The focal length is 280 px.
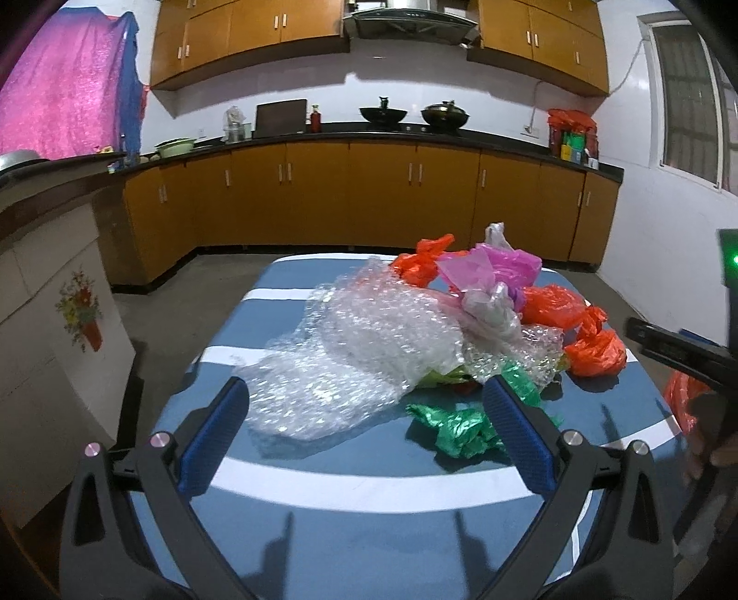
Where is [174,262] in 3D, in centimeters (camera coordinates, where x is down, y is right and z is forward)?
(-26.4, -129.5, 156.8)

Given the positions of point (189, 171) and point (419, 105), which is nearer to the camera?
point (189, 171)

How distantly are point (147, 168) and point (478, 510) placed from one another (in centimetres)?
191.1

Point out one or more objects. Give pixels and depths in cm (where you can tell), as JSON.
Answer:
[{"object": "crumpled green bag", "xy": [456, 427], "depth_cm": 17.0}, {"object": "pink bag", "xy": [489, 267], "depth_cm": 20.2}, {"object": "clear bubble wrap", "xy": [350, 355]}, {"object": "bench", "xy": [369, 516], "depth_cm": 14.5}, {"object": "clear bag", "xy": [491, 311]}]

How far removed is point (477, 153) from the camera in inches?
54.70

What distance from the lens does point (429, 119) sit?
59.70 inches

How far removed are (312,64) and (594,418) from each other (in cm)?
244.1

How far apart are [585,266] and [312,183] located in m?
2.108

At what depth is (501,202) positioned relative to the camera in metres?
1.523

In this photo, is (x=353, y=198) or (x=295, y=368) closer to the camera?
(x=295, y=368)

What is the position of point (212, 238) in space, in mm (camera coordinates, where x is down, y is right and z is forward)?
(-448, -1106, 1769)

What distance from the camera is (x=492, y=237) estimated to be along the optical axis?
1.208ft

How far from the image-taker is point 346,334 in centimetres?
25.2

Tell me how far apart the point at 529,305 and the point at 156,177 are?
1.900m

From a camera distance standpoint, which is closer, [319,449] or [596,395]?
[319,449]

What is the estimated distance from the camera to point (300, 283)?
41.8cm

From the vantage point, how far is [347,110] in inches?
69.18

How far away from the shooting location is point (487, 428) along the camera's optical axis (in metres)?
0.171
